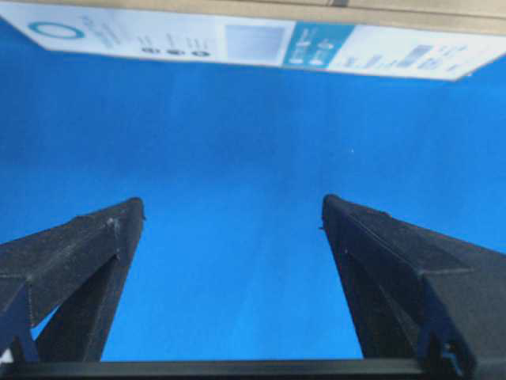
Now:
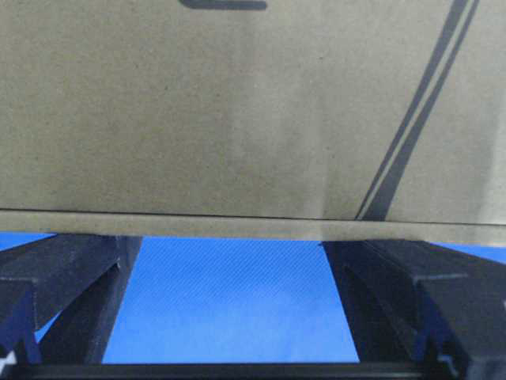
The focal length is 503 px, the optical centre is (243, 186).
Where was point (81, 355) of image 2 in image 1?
on the gripper
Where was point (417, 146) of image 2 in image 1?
out of view
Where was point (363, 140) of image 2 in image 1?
out of view
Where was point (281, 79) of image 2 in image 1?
out of view
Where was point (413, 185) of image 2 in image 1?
out of view
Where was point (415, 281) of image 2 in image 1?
on the gripper
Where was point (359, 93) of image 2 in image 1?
out of view
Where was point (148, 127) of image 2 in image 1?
out of view
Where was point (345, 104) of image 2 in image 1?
out of view
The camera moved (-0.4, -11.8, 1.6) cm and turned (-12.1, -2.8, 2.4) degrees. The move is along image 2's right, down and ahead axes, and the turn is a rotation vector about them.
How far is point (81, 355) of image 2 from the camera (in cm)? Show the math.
Match in image 1: it moves with the camera, so can't triangulate
Depth by eye: about 11.1 cm
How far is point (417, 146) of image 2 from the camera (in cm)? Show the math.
Match in image 1: out of view, so can't triangulate
Depth by eye: about 11.3 cm
